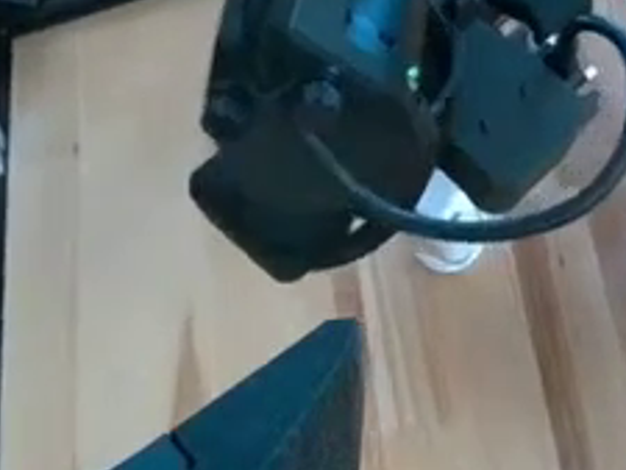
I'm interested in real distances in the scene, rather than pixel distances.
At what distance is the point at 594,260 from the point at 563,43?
0.193 m

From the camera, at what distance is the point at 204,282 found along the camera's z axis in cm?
54.8

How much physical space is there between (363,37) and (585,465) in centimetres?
28.9

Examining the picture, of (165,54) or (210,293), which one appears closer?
(210,293)

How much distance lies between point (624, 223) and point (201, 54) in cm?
30.2

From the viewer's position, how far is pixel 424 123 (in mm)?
245

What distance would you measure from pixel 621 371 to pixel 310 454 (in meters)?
0.397

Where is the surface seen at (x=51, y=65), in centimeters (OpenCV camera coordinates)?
(-17.7, -11.8, 65.4)

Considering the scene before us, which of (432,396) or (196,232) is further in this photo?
(196,232)

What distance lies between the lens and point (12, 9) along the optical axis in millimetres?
652

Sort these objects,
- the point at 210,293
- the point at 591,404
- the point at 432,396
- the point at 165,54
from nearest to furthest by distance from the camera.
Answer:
the point at 591,404, the point at 432,396, the point at 210,293, the point at 165,54

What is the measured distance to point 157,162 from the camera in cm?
59.2

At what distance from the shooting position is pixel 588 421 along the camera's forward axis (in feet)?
1.443

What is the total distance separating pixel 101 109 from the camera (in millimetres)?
624

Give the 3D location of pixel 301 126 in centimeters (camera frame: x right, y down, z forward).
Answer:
(-0.2, -2.9, 24.2)

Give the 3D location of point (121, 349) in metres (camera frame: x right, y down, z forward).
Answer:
(-0.109, 0.066, 0.553)

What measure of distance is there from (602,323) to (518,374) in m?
0.051

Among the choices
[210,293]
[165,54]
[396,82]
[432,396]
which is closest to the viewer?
[396,82]

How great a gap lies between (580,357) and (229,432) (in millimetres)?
405

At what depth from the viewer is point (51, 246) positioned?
0.597 meters

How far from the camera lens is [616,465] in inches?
16.85

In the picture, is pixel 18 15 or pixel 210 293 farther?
pixel 18 15

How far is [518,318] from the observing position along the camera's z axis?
1.544ft
